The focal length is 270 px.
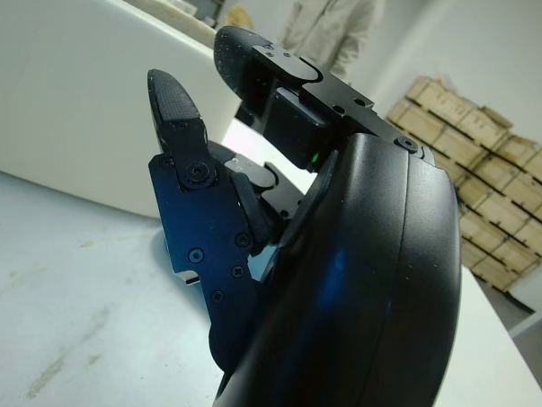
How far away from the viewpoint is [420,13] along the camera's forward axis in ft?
9.398

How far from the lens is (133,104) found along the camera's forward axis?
0.714 ft

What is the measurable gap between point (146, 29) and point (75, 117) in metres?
0.095

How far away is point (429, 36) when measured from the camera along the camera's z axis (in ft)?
9.407

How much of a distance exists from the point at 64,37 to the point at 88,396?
239mm

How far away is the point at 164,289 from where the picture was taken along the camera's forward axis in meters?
0.242

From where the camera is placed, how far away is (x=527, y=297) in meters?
2.753

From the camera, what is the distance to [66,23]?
0.584ft

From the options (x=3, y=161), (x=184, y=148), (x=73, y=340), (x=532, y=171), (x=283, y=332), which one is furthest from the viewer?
(x=532, y=171)

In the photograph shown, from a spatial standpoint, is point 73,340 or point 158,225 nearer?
point 73,340

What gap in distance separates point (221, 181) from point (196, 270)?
0.087ft

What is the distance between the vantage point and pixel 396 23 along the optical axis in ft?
9.784

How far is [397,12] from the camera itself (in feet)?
9.689

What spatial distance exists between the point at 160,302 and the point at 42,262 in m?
0.095

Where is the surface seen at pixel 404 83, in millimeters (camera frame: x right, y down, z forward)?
(1528, -1376, 3057)

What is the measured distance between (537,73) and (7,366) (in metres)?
3.870

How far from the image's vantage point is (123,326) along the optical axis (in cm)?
20.3

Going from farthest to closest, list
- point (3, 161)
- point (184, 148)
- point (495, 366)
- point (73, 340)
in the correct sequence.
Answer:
point (495, 366)
point (3, 161)
point (73, 340)
point (184, 148)

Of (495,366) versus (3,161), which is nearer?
(3,161)

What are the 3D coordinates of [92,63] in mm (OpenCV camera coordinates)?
(-133, -105, 195)

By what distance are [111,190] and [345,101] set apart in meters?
0.248

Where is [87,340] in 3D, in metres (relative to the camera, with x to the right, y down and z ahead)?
(-0.126, 0.094, 0.185)

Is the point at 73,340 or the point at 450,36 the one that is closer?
the point at 73,340
